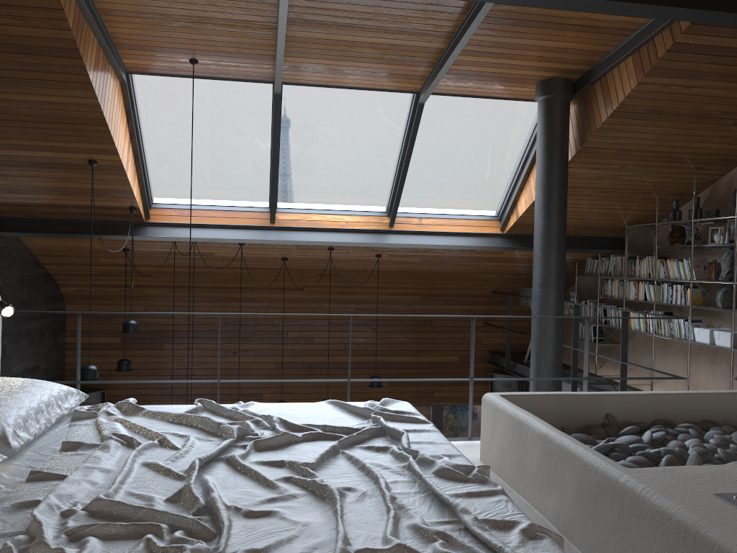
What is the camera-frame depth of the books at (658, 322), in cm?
672.5
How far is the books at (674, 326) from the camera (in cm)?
649.2
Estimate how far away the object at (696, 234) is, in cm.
623.9
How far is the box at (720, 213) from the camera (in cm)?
592.9
